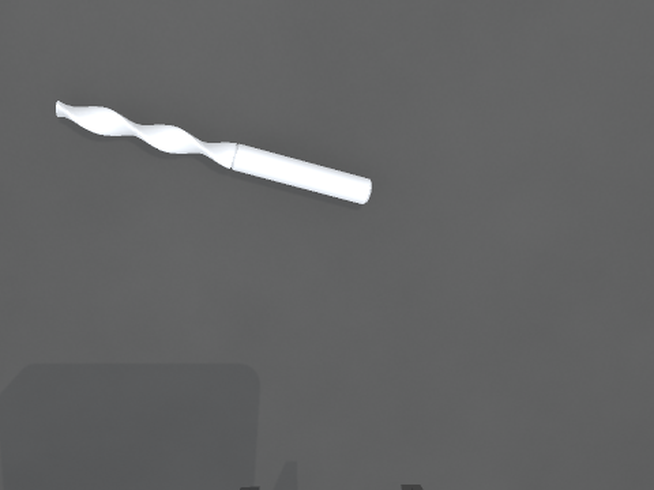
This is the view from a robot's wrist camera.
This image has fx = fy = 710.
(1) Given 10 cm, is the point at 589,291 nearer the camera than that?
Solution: no
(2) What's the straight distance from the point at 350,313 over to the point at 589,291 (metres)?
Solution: 0.066 m or so.
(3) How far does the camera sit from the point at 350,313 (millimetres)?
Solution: 198 mm or so.
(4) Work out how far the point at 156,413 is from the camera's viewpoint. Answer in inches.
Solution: It's about 8.1 in away.
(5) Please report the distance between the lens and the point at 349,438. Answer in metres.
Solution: The point at 349,438 sits about 0.214 m away.
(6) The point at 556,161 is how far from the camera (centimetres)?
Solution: It's about 18.5 cm away.
